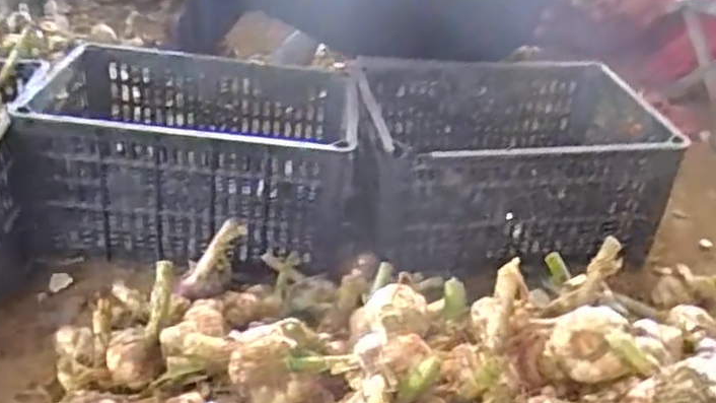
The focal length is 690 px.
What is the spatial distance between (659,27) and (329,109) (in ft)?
3.590

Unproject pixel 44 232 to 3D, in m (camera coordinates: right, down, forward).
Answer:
(-0.440, 0.044, 0.954)

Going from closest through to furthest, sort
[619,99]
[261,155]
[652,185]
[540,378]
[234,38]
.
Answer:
1. [540,378]
2. [261,155]
3. [652,185]
4. [619,99]
5. [234,38]

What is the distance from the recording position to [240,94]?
1.143 m

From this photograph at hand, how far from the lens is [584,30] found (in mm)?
1851

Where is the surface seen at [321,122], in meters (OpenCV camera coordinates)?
(-0.063, -0.139, 1.201)

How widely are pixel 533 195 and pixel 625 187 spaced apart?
0.472 feet

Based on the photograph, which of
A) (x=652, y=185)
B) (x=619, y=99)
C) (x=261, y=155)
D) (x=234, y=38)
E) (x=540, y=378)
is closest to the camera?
(x=540, y=378)

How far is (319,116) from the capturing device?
46.77 inches

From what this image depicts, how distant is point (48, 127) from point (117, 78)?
0.977 ft

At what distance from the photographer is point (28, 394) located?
0.792 metres

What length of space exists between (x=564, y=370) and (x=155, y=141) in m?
0.568

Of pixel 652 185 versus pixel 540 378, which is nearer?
pixel 540 378

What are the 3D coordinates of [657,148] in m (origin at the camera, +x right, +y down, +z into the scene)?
(0.431, -0.076, 0.991)

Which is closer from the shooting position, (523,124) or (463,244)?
(463,244)

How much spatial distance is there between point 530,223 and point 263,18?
84.2 cm

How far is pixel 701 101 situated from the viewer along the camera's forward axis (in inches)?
65.90

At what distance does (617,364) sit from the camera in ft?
1.731

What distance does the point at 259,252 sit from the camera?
95.8 cm

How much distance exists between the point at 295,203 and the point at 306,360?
1.202 ft

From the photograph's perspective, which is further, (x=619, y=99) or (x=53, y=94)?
(x=619, y=99)

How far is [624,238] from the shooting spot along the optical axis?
1.081 meters

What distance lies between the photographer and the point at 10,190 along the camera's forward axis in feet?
2.920
